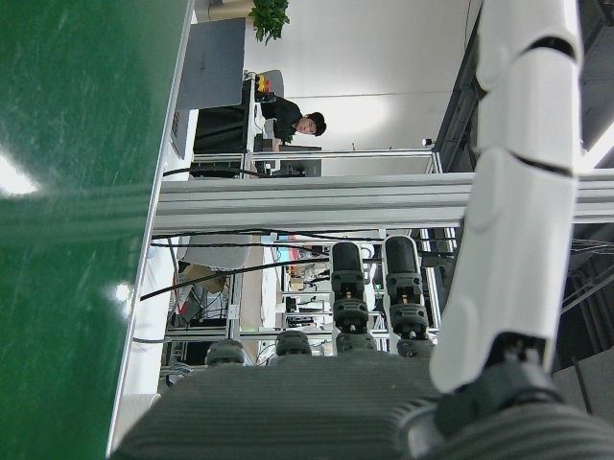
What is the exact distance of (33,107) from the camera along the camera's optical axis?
20.2 centimetres

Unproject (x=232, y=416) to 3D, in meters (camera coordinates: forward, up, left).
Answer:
(0.099, -0.041, 0.017)

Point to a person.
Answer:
(302,124)

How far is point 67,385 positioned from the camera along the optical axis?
232 millimetres

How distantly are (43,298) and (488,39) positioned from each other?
8.38 inches

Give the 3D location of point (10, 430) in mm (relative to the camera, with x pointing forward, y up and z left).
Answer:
(186, -84, 126)

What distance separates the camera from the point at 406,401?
104mm

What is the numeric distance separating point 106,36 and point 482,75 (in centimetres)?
25.2

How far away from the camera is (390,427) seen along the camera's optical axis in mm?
97

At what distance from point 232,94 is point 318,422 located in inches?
45.66

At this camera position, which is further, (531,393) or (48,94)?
(48,94)

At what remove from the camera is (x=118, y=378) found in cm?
29.5

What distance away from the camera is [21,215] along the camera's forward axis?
0.194m

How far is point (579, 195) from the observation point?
1.721 feet

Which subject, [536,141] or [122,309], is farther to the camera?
[122,309]

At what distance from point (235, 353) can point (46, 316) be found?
0.092m

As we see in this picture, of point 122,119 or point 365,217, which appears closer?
point 122,119

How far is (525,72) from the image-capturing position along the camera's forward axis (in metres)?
0.102
